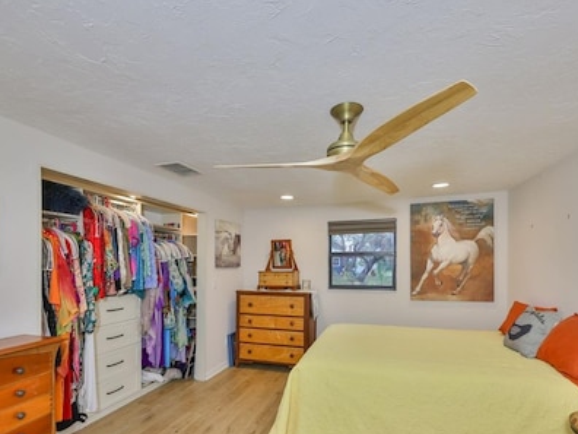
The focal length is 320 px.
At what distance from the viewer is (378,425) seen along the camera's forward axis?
205 centimetres

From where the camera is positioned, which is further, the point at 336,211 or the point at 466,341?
the point at 336,211

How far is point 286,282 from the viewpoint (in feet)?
14.2

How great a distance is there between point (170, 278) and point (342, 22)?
312 centimetres

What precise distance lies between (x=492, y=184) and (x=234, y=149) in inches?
109

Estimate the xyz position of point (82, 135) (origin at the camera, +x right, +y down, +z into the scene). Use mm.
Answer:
(-1325, -504, 2154)

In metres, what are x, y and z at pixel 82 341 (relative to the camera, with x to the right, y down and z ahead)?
(-1.71, 1.05, 2.60)

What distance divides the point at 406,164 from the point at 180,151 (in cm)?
179

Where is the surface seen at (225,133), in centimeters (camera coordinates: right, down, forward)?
(-40, -50, 209)

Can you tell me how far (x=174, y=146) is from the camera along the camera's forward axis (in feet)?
7.68

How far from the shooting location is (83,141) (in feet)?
7.39

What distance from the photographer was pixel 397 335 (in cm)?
299

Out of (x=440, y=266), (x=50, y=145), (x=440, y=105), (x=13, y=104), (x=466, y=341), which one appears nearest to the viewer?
(x=440, y=105)

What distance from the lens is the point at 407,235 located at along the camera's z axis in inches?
161

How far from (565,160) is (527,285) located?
128 cm

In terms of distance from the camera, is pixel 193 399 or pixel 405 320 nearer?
pixel 193 399

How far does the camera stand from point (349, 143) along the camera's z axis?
1.65 metres

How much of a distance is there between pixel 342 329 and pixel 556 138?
2.33 meters

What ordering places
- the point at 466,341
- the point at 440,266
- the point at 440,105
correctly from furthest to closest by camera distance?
the point at 440,266, the point at 466,341, the point at 440,105

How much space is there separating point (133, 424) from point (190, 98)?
265cm

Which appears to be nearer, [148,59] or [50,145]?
[148,59]

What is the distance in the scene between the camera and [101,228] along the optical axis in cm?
275

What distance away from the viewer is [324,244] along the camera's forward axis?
450cm
